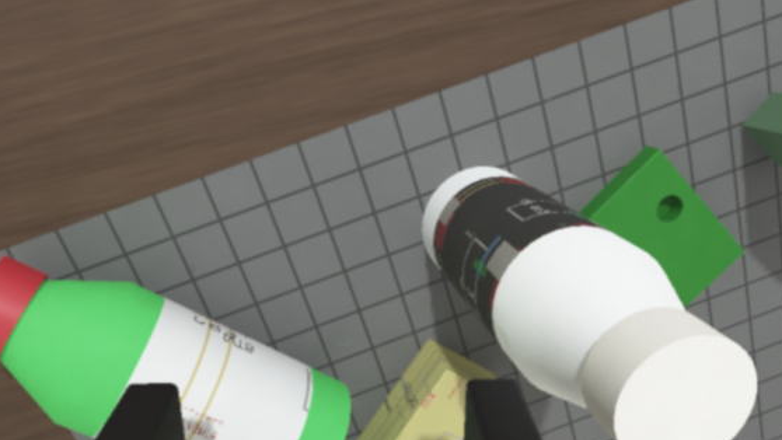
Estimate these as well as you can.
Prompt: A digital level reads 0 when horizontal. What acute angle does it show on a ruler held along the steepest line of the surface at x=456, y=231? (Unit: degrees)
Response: 90°

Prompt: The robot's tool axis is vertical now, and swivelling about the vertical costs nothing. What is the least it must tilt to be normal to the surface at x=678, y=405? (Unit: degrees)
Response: 0°

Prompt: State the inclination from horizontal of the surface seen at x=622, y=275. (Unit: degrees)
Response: 71°

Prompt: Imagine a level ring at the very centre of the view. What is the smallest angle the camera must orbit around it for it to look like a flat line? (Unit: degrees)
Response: 69°

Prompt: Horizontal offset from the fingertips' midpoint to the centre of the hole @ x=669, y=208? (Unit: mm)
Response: 139 millimetres

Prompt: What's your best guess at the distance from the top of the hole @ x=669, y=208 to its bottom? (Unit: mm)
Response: 7 millimetres

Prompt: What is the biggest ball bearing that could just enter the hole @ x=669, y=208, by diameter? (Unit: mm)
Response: 11 millimetres

